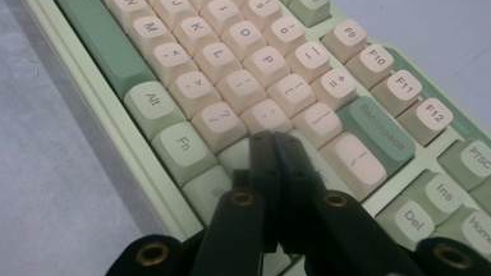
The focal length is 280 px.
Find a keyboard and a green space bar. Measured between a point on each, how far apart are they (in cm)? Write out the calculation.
Keyboard: at (201, 69), depth ~ 12.8 cm
Green space bar: at (120, 61), depth ~ 11.8 cm
Gap across the image ~ 3.3 cm
Depth gap = 12.8 - 11.8 = 1.0 cm
Distance = sqrt(gap across the image**2 + depth gap**2) = sqrt(3.3**2 + 1.0**2) = 3.4 cm
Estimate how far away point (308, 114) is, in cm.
12.2
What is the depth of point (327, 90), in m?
0.128
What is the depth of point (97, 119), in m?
0.117
